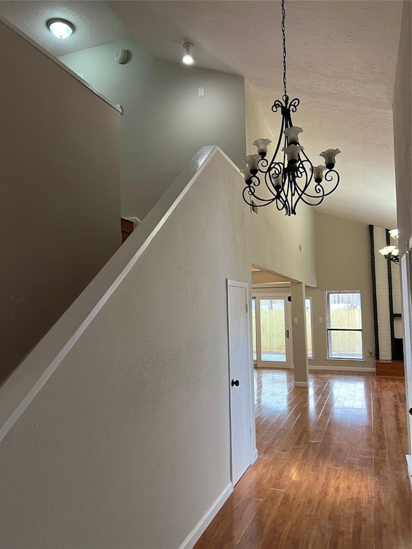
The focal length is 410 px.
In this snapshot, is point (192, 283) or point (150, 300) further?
point (192, 283)

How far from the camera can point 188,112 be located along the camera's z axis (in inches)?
215

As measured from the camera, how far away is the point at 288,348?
10.7m

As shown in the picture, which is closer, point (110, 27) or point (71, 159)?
point (71, 159)

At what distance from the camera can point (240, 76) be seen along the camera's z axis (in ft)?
16.3

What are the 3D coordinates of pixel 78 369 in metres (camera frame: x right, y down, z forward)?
(-0.53, 0.39, 1.69)

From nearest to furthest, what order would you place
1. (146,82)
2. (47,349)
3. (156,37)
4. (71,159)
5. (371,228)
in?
(47,349)
(71,159)
(156,37)
(146,82)
(371,228)

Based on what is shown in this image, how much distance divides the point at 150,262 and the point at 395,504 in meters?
2.92

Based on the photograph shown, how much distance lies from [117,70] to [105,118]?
10.7ft

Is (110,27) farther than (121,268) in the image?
Yes

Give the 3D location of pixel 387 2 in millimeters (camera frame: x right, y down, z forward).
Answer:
(1156, -1727, 2578)

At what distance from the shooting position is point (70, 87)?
2.77 metres

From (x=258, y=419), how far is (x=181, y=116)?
4.46 meters

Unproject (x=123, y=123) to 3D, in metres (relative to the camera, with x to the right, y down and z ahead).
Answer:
(-1.18, -2.14, 5.77)

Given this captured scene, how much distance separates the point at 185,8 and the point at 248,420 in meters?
4.09

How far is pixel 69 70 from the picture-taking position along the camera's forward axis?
272 centimetres

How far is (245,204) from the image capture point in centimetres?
445

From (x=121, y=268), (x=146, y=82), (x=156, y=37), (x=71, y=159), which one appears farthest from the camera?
(x=146, y=82)

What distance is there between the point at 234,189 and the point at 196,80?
7.34ft

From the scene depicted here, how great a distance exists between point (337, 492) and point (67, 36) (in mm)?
6074

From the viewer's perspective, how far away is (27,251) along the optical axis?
2.33 m

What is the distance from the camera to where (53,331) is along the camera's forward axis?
5.49 feet

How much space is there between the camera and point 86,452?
172cm
